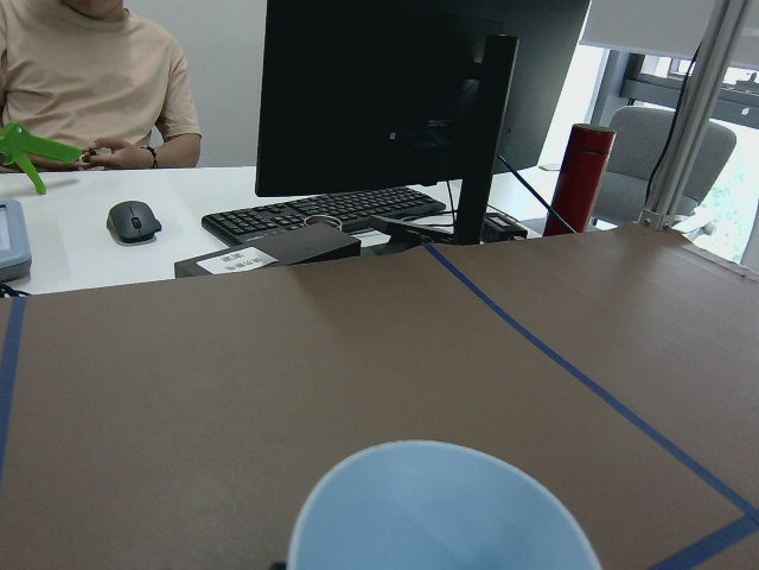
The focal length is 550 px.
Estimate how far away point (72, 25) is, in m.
1.12
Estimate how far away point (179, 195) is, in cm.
97.7
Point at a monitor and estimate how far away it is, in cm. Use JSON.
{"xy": [372, 83], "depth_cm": 66.6}
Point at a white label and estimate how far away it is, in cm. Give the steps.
Position in the image: (243, 260)
Edge pixels: (207, 269), (267, 254)
Span in pixels = sqrt((267 - 207)^2 + (269 - 254)^2) = 62 px
True span ≈ 6.1 cm
Depth = focal length * true span / span in pixels = 550 * 6.1 / 62 = 54.1 cm
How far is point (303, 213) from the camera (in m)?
0.82
